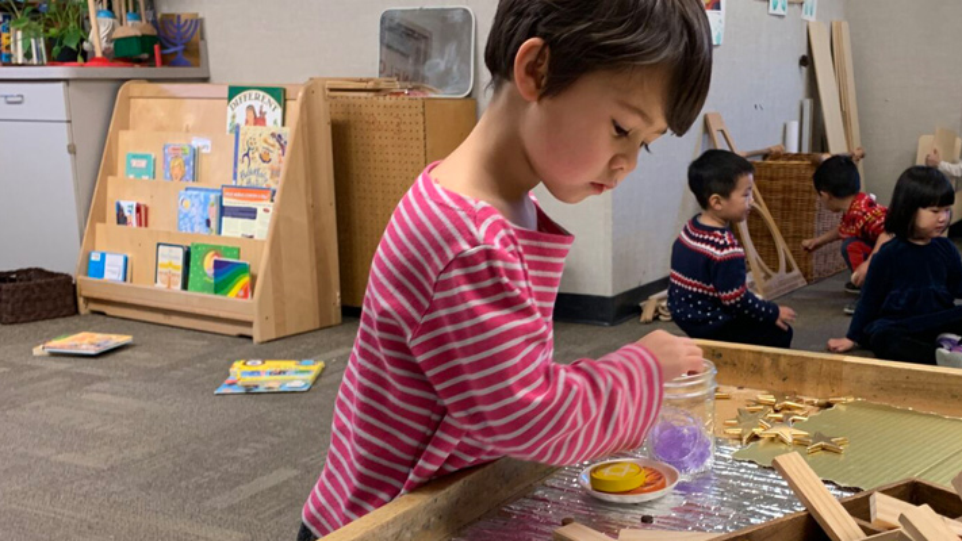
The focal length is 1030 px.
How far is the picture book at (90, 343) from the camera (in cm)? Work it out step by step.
Edges: (40, 344), (132, 343)
Real span ≈ 32.7 cm
Apparent span = √((132 - 40)² + (344 - 343)²) = 92 px
Depth = focal length · real span / apparent span = 1030 · 32.7 / 92 = 366.1 cm
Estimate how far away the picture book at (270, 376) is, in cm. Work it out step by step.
Edges: (215, 392), (324, 363)
Real span ≈ 36.0 cm
Apparent span = √((324 - 215)² + (392 - 363)²) = 113 px
Depth = focal length · real span / apparent span = 1030 · 36.0 / 113 = 328.1 cm
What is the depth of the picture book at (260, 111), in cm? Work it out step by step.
Edges: (227, 108), (286, 108)
Real span ≈ 22.9 cm
Apparent span = 286 - 227 = 59 px
Depth = focal length · real span / apparent span = 1030 · 22.9 / 59 = 399.8 cm
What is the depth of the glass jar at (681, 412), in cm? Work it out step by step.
Edges: (710, 361), (674, 468)
Real span ≈ 12.2 cm
Apparent span = √((710 - 674)² + (468 - 361)²) = 113 px
Depth = focal length · real span / apparent span = 1030 · 12.2 / 113 = 111.2 cm
